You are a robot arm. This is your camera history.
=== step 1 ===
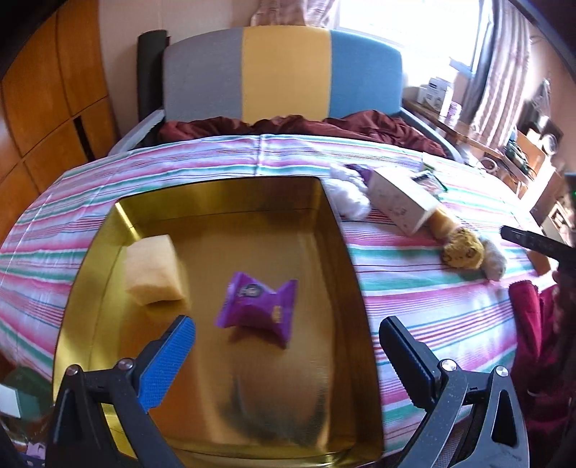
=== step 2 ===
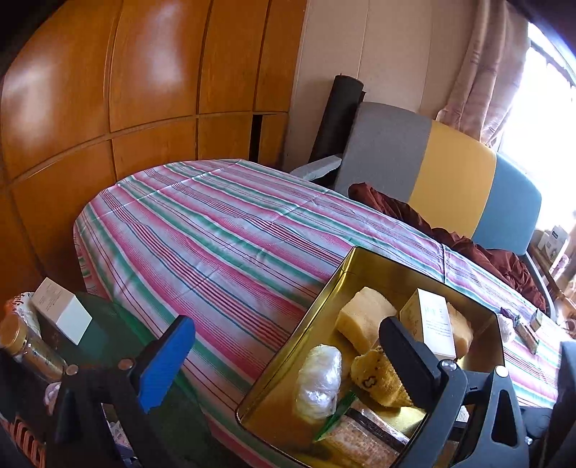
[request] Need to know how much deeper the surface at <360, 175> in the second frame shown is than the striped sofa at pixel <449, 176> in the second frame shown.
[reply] 23.5 cm.
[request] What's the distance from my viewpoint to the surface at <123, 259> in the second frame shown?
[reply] 29.6 cm.
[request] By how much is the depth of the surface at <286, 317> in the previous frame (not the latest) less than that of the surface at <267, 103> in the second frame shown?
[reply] 89.3 cm.
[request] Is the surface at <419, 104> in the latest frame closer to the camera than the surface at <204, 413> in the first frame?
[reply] No.
